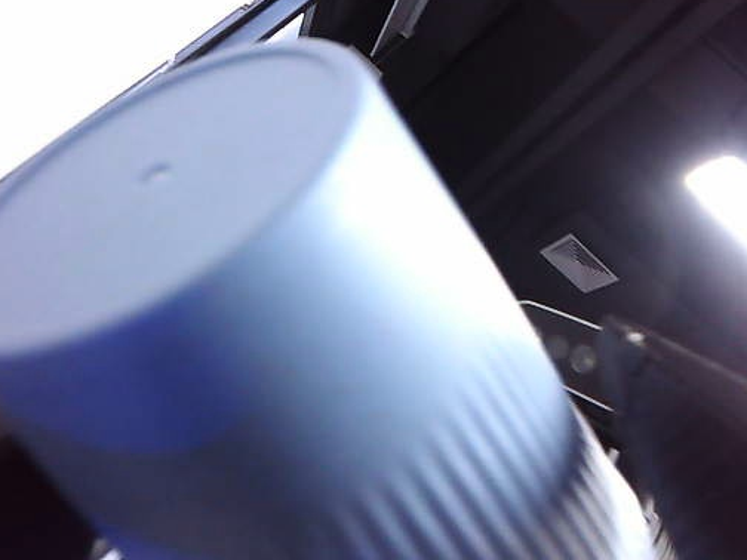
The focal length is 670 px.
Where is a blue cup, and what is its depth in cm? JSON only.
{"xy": [266, 340], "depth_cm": 6.8}
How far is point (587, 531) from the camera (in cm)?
8.9
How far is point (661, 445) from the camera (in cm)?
9.6
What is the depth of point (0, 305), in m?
0.072
